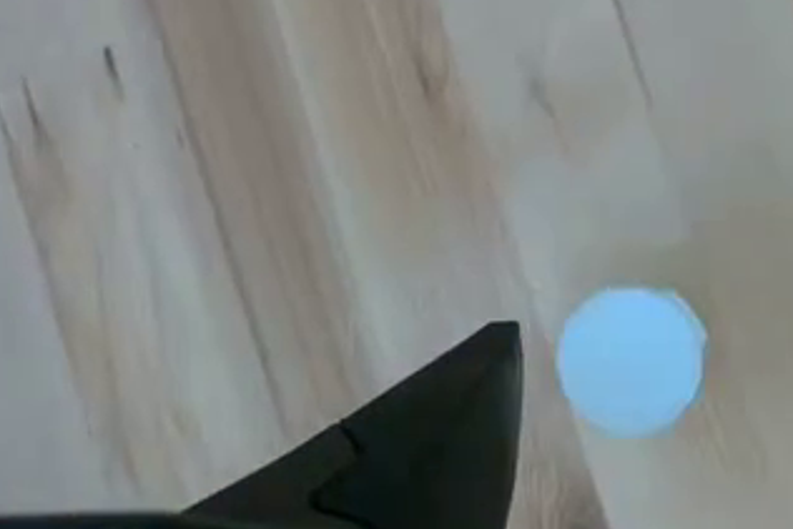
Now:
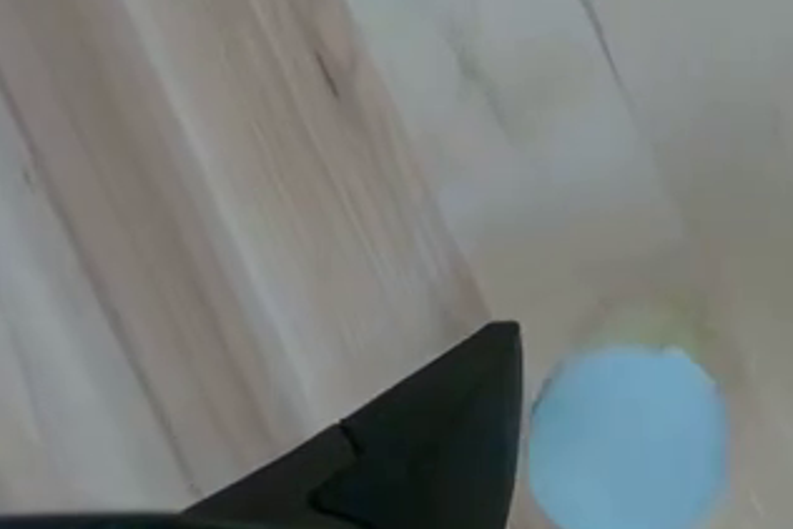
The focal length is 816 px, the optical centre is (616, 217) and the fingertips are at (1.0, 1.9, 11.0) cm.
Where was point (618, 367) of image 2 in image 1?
[626, 305]
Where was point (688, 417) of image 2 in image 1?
[676, 341]
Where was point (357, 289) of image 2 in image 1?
[427, 252]
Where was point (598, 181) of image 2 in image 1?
[625, 184]
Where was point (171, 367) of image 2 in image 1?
[274, 309]
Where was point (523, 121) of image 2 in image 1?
[573, 133]
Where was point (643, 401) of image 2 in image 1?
[644, 327]
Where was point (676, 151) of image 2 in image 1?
[689, 168]
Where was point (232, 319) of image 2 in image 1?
[326, 271]
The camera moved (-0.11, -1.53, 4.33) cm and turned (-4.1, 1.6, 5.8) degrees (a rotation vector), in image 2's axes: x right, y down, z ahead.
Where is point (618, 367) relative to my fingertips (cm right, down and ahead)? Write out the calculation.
In image 1: (626, 305)
Lens distortion: small
Corrected for the turn = (626, 305) rotated by (4.1, -1.6, -5.8) degrees = (609, 246)
Parallax in y = 246 - 367 = -121 px
Pixels from centre = 246 - 217 = 29 px
Depth = (focal length * move down - pixels from centre * move ahead) / parallax = (816 * (-1.53) - 29 * 4.33) / (-121) = (-1248.48 - 125.57) / (-121) = -1374.05 / (-121) = 11.4 cm
Right of the camera = (x - centre x) * depth / focal length = (618 - 616) * 11.4 / 816 = 0.0 cm
Down from the camera = (y - centre y) * depth / focal length = (367 - 217) * 11.4 / 816 = 2.1 cm
Offset = (right, down, depth) - fingertips = (0.0, 2.1, 11.4) - (1.0, 1.9, 11.0) = (-1.0, 0.2, 0.4) cm
Is that point where the fingertips would close? yes
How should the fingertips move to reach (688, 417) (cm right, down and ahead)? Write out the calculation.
In image 1: (676, 341)
Lens distortion: small
Corrected for the turn = (676, 341) rotated by (4.1, -1.6, -5.8) degrees = (662, 276)
Parallax in y = 276 - 417 = -141 px
Pixels from centre = 276 - 217 = 59 px
Depth = (focal length * move down - pixels from centre * move ahead) / parallax = (816 * (-1.53) - 59 * 4.33) / (-141) = (-1248.48 - 255.47) / (-141) = -1503.95 / (-141) = 10.7 cm
Right of the camera = (x - centre x) * depth / focal length = (688 - 616) * 10.7 / 816 = 0.9 cm
Down from the camera = (y - centre y) * depth / focal length = (417 - 217) * 10.7 / 816 = 2.6 cm
Offset = (right, down, depth) - fingertips = (0.9, 2.6, 10.7) - (1.0, 1.9, 11.0) = (-0.1, 0.7, -0.3) cm
Is that point where the fingertips would close? yes
